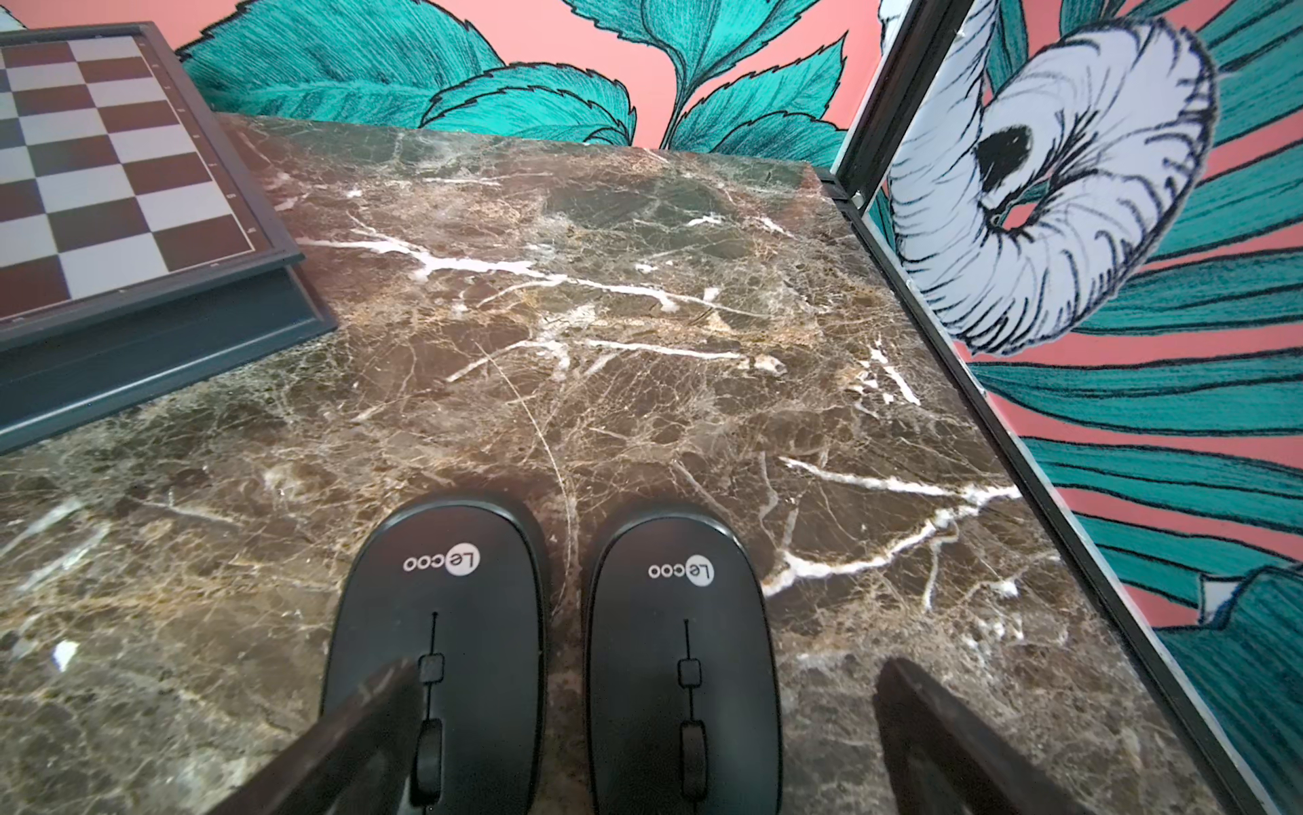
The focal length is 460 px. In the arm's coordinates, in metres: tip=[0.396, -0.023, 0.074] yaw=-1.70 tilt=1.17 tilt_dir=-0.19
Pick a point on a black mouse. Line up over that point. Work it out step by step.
Black mouse: at (681, 680)
Where the gripper would land: (631, 710)
Error right in the image ≈ 0.013 m
Error up in the image ≈ 0.006 m
Image right, in the arm's axes = (cos(yaw), sin(yaw)) = (cos(-1.70), sin(-1.70)) = (-0.129, -0.992)
Image up, in the arm's axes = (-sin(yaw), cos(yaw)) = (0.992, -0.129)
Move = error right × image right + error up × image up = 0.013 × (-0.129, -0.992) + 0.006 × (0.992, -0.129) = (0.004, -0.014) m
Goal = tip + move = (0.396, -0.023) + (0.004, -0.014) = (0.400, -0.037) m
Length of the move = √(0.004² + (-0.014)²) = 0.015 m
Lined up before the move (within 0.02 m)? 0.015 < 0.02, so yes
